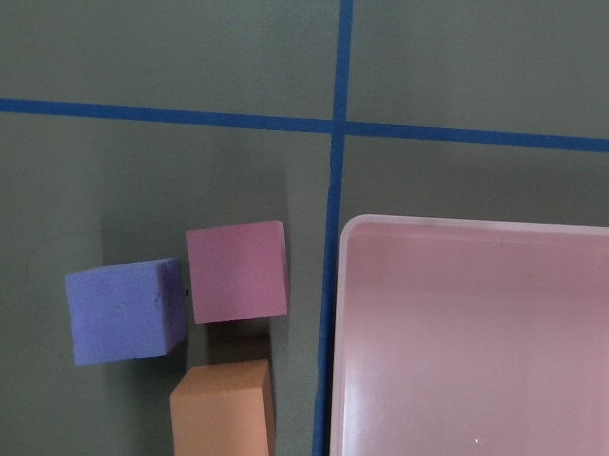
In this image, the depth of pixel [4, 59] is roughly 357 mm.
Relative to the camera, pixel [539, 115] sits at a depth of 358 mm.
The distance of pixel [371, 88] from pixel [600, 109] is about 178 mm.
From the viewpoint of this photo, pixel [183, 194] is 357 mm away.
Seen from the camera, pixel [371, 88] lies at a depth of 358 mm.
